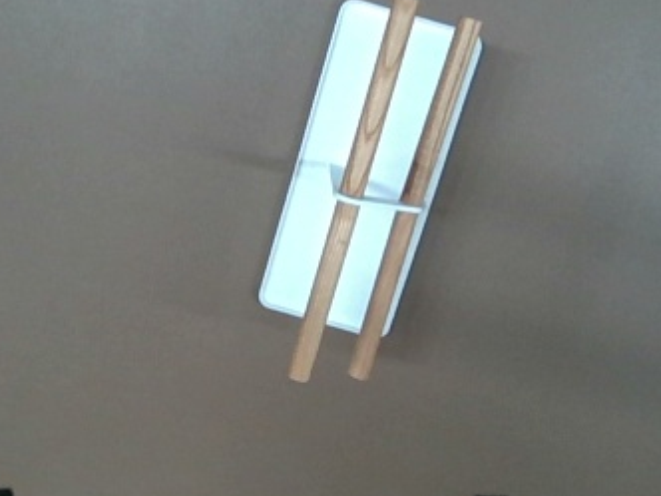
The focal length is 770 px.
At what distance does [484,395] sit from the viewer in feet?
2.07

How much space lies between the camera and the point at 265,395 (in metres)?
0.63

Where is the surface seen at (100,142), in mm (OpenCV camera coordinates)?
(-177, -81, 585)

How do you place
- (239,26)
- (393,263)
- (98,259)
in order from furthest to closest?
(98,259)
(239,26)
(393,263)

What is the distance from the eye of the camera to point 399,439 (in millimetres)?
641

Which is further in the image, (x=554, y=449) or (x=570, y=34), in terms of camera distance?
(x=554, y=449)

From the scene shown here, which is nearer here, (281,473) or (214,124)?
(214,124)

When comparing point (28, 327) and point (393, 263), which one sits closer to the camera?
point (393, 263)

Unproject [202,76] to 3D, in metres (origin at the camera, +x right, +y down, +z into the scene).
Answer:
(-0.096, -0.128, 0.574)

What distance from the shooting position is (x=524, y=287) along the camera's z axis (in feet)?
2.01

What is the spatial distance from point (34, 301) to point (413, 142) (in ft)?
1.08

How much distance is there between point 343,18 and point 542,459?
0.39 meters

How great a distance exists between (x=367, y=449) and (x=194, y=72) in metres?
0.33

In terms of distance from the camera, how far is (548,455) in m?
0.64

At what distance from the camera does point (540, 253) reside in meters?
0.60

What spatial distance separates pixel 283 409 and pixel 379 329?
0.16 meters

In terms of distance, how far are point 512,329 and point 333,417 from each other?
161 mm

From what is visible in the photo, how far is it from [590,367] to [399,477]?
18.0 centimetres

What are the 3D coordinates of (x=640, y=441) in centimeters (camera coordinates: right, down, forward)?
(25.3, 15.8, 64.2)

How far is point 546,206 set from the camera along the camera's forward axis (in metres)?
0.60

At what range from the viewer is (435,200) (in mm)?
596

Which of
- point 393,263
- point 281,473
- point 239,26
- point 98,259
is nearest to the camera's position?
point 393,263

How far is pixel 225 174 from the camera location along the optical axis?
59.0 centimetres
